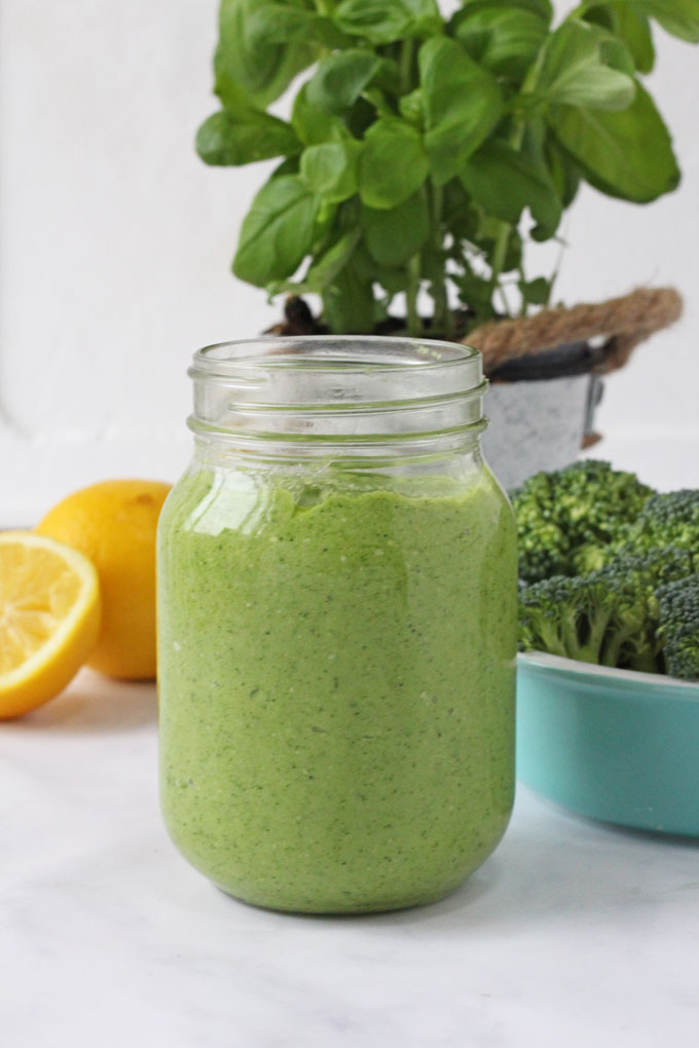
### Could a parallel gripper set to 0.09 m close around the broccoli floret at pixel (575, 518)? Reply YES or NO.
YES.

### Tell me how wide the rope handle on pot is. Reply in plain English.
The breadth of the rope handle on pot is about 0.02 m.

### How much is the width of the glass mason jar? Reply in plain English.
The breadth of the glass mason jar is about 0.08 m.

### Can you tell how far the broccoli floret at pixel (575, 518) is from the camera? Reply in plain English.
From where the picture was taken, the broccoli floret at pixel (575, 518) is about 0.57 m away.

